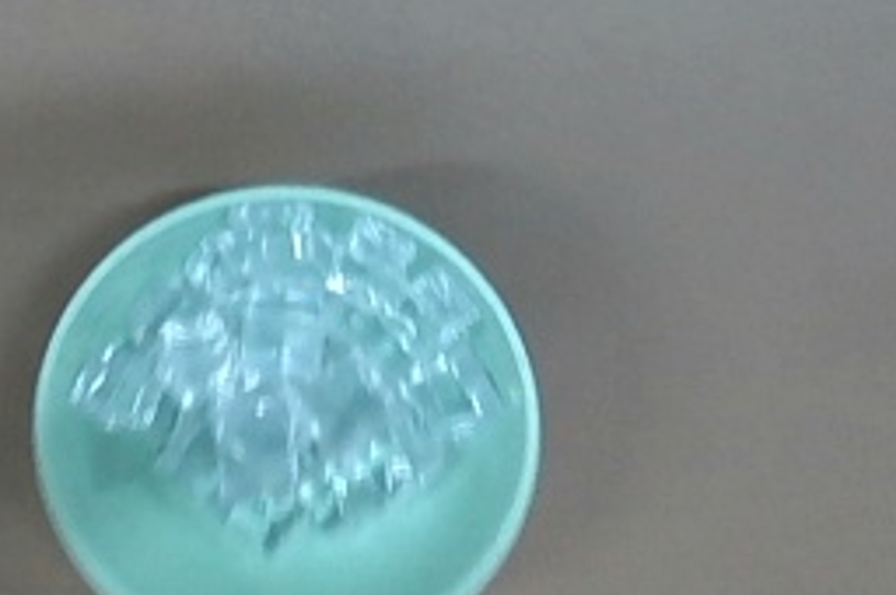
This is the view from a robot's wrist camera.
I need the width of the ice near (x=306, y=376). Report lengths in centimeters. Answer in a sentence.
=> To grasp the ice near (x=306, y=376), the gripper must open about 9.4 cm.
